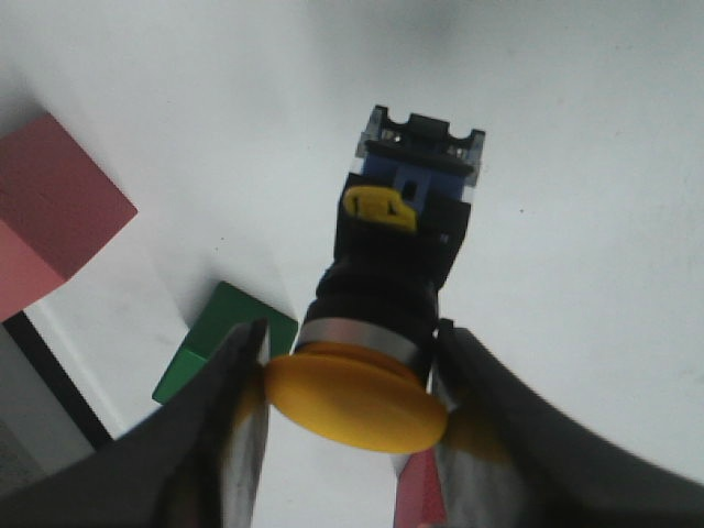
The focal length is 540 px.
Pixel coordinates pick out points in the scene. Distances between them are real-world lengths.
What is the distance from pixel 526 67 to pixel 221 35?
0.400 ft

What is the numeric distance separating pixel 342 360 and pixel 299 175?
0.523 ft

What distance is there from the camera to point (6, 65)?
0.249 meters

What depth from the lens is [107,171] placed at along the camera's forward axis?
0.269 meters

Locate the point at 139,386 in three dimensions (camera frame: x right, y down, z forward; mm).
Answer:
(-141, 97, 359)

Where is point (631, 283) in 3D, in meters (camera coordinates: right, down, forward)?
(0.126, 0.020, 0.245)

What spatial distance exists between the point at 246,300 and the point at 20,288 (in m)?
0.103

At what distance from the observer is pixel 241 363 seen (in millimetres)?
101

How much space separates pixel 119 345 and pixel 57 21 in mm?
193

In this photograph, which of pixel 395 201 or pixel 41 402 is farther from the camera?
pixel 41 402

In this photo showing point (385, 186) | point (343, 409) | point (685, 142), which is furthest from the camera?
point (685, 142)

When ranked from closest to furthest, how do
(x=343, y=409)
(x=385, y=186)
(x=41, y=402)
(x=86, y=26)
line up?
(x=343, y=409)
(x=385, y=186)
(x=86, y=26)
(x=41, y=402)

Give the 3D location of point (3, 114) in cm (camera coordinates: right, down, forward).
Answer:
(-16.9, -6.0, 26.3)

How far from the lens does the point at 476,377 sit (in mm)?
93

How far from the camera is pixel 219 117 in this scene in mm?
242

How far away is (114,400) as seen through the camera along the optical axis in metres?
0.372

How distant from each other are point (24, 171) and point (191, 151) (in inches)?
2.69

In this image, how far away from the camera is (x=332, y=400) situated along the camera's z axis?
0.099 m

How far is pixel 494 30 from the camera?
0.200 meters

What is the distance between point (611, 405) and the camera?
0.939ft

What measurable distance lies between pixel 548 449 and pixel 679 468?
296mm

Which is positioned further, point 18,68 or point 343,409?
point 18,68

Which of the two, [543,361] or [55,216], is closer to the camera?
[55,216]
